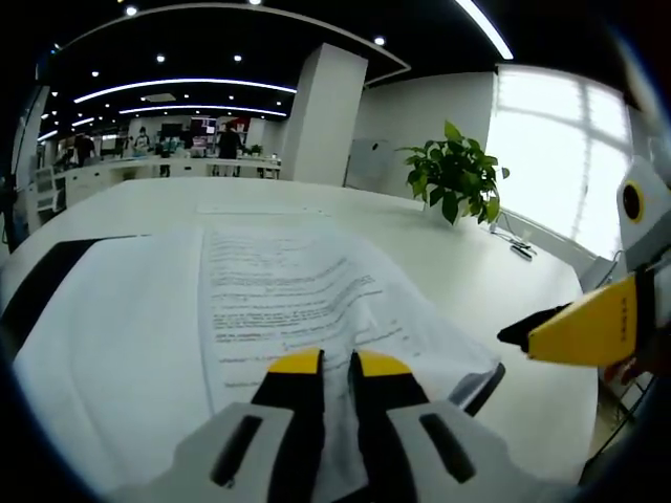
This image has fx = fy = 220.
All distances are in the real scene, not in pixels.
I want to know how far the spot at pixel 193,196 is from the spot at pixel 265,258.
Around 15.6 in, point to point.

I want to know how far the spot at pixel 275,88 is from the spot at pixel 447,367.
Around 216.5 in, point to point.

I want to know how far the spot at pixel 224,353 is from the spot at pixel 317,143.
Around 111.2 in, point to point.

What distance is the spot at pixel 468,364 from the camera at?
That's 4.7 in.

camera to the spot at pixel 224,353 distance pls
It's 4.0 in away.

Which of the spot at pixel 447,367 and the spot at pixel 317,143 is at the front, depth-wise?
It looks like the spot at pixel 447,367 is nearer.

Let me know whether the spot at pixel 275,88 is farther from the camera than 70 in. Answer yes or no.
yes

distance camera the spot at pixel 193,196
It's 17.7 in away.

